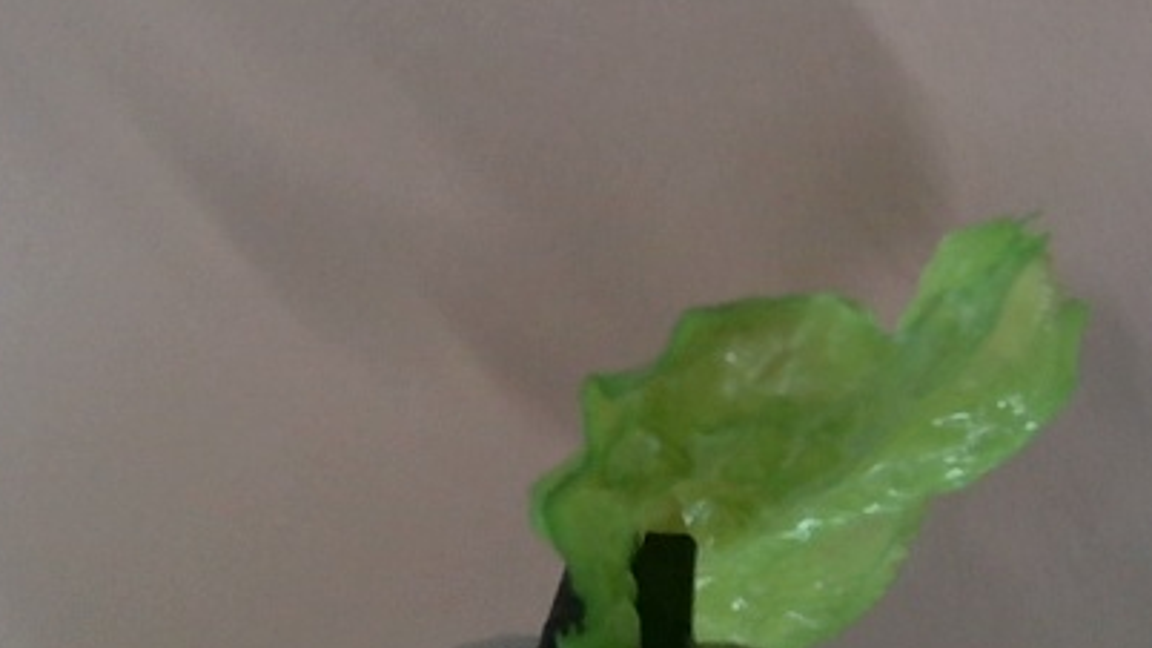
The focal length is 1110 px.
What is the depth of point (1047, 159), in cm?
22.6
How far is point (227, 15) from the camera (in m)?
0.264
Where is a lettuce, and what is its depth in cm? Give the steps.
Position in the image: (821, 451)
Opposite edges: (550, 542), (1072, 385)
Size in pixels = √((1072 - 550)² + (542 - 385)²) = 545 px
True size ≈ 7.7 cm
Distance = focal length · true size / size in pixels = 1110 · 7.7 / 545 = 15.7 cm
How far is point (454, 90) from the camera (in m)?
0.254
